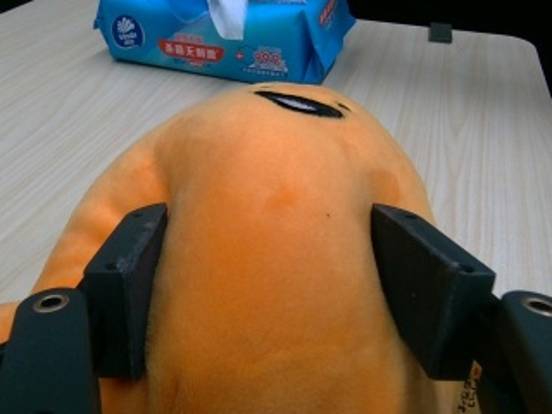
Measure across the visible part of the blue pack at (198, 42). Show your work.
True span ≈ 20.8 cm
Endpoints: (106, 42), (342, 42)
Apparent span = 342 - 106 = 236 px
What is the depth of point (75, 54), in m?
0.372
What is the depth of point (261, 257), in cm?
8.0
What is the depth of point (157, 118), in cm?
28.1
